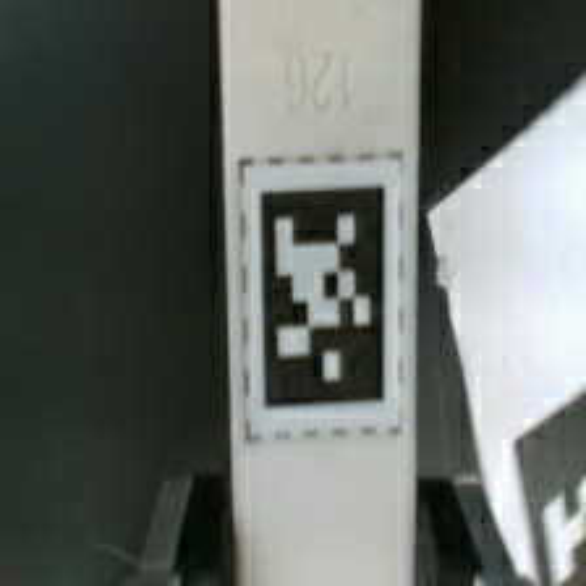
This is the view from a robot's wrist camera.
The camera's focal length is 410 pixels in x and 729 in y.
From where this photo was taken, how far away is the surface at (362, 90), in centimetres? 7 cm
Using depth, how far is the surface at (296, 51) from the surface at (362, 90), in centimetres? 1 cm
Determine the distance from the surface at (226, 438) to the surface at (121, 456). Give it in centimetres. 4 cm
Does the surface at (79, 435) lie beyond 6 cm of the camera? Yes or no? Yes
